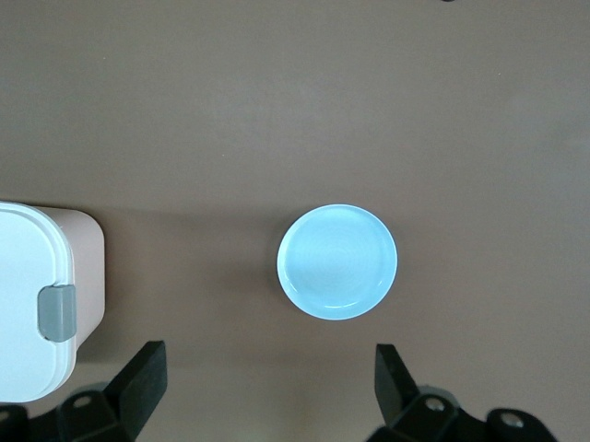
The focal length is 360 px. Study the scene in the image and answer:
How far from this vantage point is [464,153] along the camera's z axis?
54.7 centimetres

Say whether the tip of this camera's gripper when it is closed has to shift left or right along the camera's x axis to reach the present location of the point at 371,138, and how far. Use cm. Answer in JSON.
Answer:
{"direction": "right", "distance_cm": 12.2}

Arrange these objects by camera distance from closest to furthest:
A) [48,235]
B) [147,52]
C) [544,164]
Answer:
[48,235] → [147,52] → [544,164]

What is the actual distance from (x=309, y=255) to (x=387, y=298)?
15.0 cm

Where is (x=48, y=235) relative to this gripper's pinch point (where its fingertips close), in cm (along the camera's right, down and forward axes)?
(-26.4, -4.6, 22.7)

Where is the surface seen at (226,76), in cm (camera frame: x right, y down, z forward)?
(-10.3, -21.1, 51.4)

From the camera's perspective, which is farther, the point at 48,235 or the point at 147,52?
the point at 147,52

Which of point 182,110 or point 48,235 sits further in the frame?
point 182,110

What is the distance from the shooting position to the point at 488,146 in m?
0.547

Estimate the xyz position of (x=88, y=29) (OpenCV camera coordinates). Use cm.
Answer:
(-29.4, -27.2, 49.6)

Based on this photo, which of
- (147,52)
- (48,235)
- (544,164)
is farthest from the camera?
(544,164)

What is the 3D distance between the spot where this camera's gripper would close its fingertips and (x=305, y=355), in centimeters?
45.9

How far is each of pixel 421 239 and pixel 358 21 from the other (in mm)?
341

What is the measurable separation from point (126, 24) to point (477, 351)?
74.9cm

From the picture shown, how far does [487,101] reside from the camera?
0.535 meters

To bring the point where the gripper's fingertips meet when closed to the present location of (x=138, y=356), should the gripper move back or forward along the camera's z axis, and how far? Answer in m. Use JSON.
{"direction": "back", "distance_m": 0.030}

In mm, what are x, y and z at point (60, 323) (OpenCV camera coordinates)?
(-269, 115, 401)

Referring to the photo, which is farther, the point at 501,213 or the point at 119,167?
the point at 501,213

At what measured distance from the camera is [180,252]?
1.819ft

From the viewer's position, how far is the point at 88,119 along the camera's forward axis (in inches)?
20.29

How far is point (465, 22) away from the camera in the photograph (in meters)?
0.515

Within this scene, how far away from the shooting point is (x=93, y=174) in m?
0.528

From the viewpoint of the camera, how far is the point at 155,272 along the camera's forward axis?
557 mm

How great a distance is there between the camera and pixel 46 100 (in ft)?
1.669

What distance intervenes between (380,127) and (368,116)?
2.5 cm

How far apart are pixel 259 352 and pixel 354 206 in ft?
0.934

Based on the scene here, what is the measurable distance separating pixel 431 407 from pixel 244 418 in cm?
59.1
